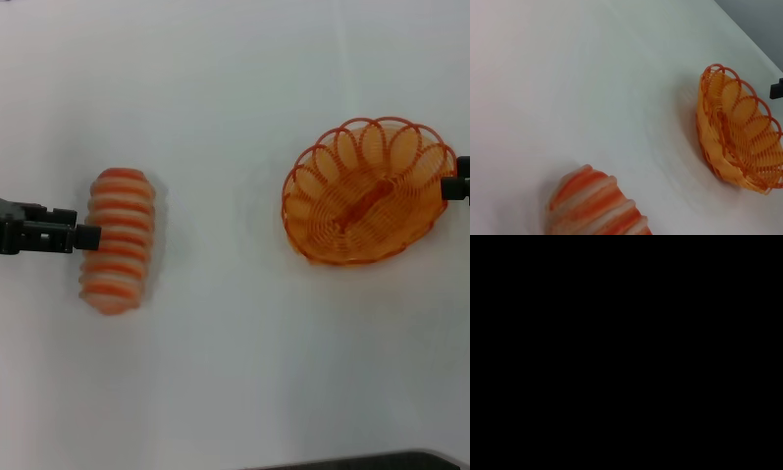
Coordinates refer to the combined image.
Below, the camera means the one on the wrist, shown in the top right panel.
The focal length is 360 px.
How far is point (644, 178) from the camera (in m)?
0.321
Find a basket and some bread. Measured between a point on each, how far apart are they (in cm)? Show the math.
Basket: pixel (743, 131), depth ≈ 45.6 cm
Bread: pixel (595, 206), depth ≈ 22.4 cm
Offset in the image plane ≈ 15.0 cm
Depth offset = 45.6 - 22.4 = 23.2 cm
Total distance = √(offset in the image plane² + depth offset²) = √(15.0² + 23.2²) = 27.6 cm
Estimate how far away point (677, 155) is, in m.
0.373
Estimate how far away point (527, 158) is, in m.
0.261
